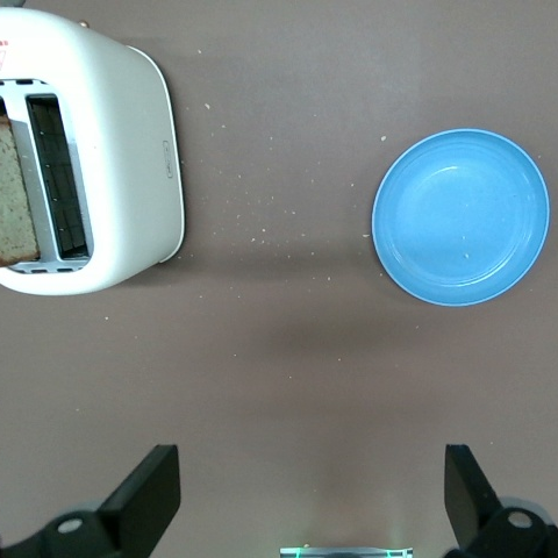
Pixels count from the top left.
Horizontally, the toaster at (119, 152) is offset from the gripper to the left.
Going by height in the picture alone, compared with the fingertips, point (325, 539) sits lower.
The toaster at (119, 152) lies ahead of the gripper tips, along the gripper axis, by 9 inches.
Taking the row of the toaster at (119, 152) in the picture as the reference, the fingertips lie below it.
